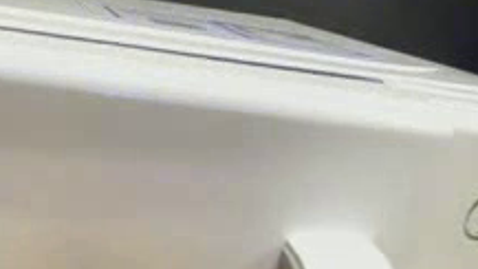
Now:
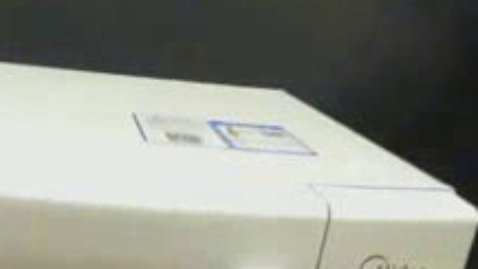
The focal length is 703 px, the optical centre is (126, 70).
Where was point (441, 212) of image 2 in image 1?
out of view
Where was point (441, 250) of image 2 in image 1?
out of view
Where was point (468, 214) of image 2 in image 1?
out of view
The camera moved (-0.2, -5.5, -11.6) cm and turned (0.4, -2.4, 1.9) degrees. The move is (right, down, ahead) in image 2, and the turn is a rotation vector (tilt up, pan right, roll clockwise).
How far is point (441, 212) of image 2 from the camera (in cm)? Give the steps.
In image 1: out of view, so can't triangulate
Estimated depth ≈ 27.7 cm
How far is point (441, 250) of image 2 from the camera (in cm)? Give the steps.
In image 1: out of view, so can't triangulate
Estimated depth ≈ 27.8 cm
